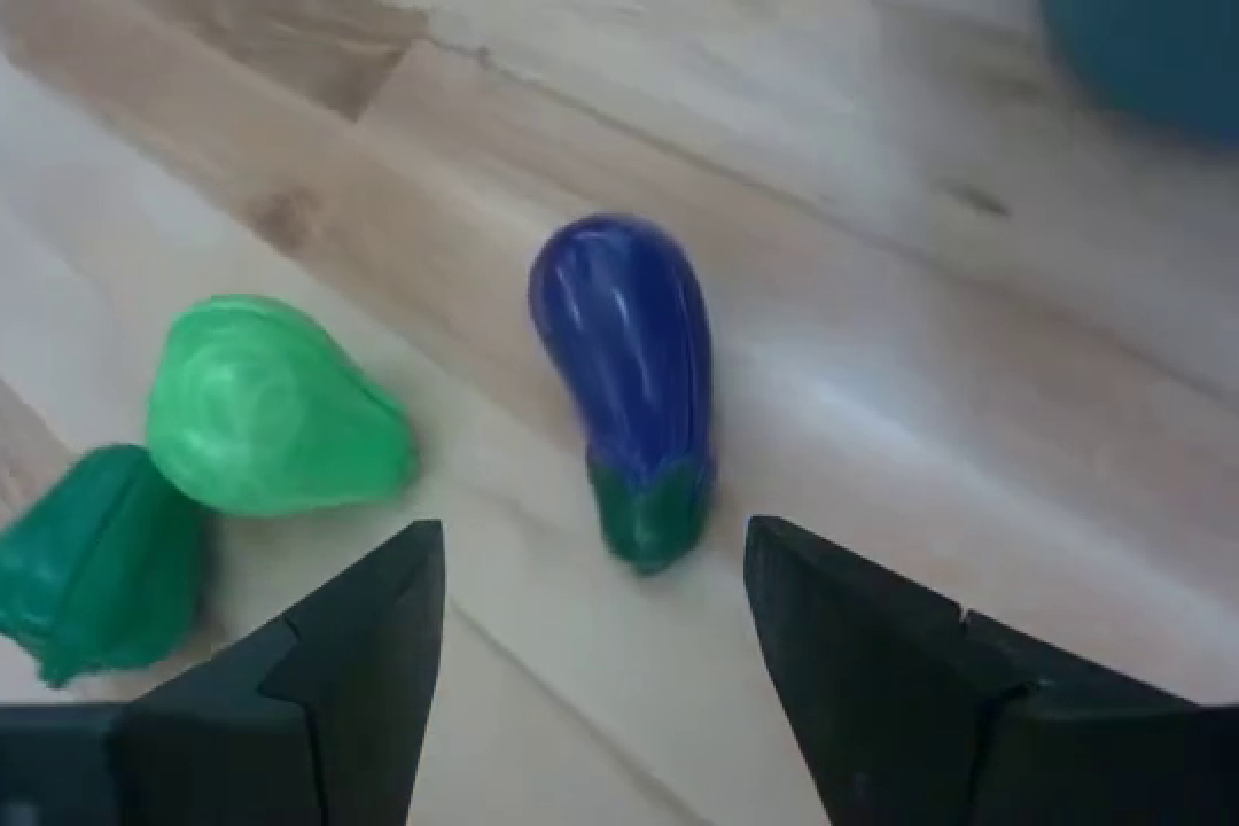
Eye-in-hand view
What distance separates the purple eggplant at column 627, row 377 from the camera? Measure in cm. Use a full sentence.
In this image, the depth of the purple eggplant at column 627, row 377 is roughly 14.2cm.

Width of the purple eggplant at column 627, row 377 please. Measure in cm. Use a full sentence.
Measured across, the purple eggplant at column 627, row 377 comes to 2.7cm.

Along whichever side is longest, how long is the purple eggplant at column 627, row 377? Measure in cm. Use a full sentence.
The real-world length of the purple eggplant at column 627, row 377 comes to approximately 7.0cm.

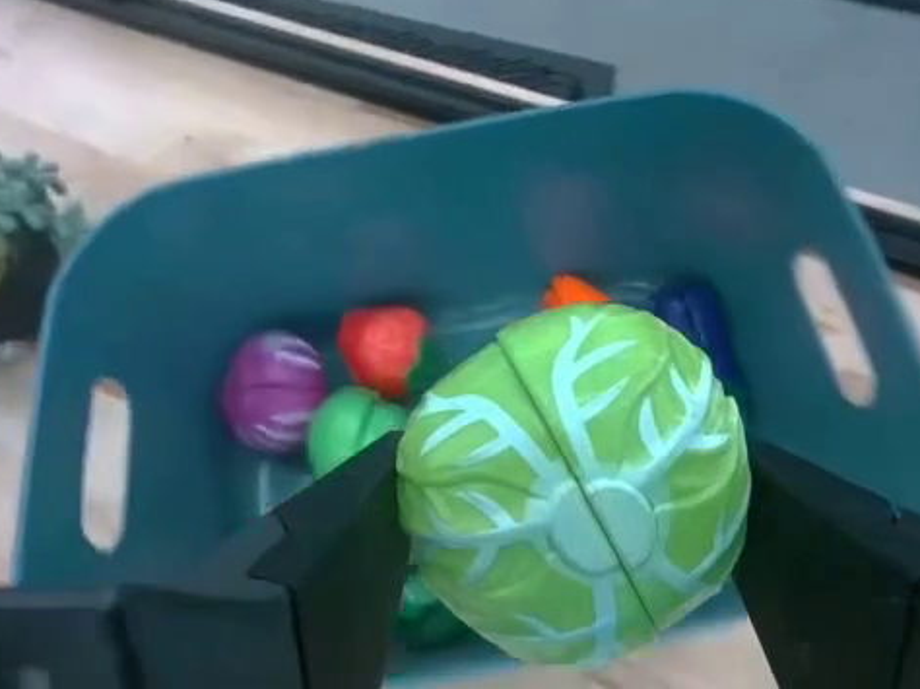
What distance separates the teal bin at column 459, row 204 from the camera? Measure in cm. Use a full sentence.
In this image, the depth of the teal bin at column 459, row 204 is roughly 27.3cm.

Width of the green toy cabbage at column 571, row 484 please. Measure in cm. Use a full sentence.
Measured across, the green toy cabbage at column 571, row 484 comes to 4.9cm.

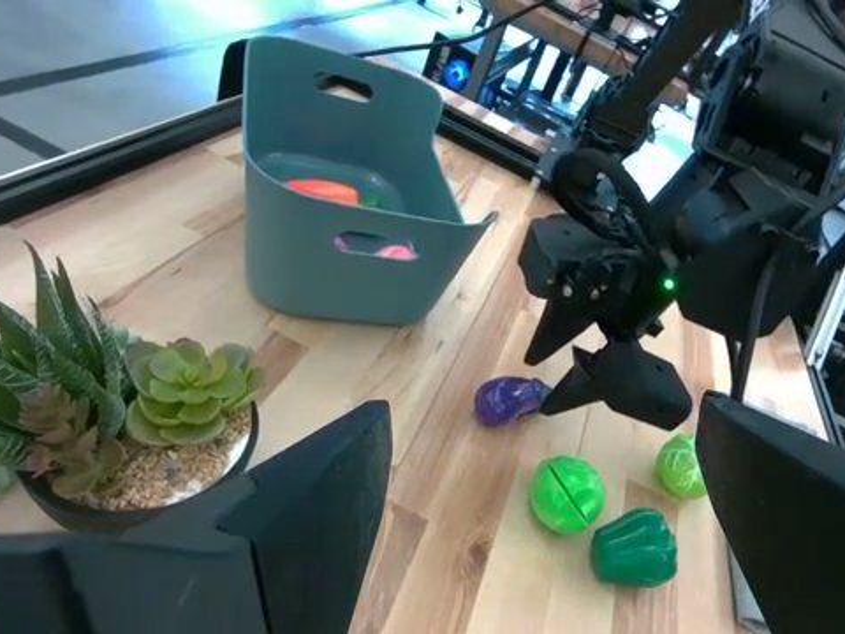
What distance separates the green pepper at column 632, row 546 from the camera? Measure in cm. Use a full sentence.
In this image, the depth of the green pepper at column 632, row 546 is roughly 36.5cm.

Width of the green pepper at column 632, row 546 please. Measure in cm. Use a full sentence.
Measured across, the green pepper at column 632, row 546 comes to 5.4cm.

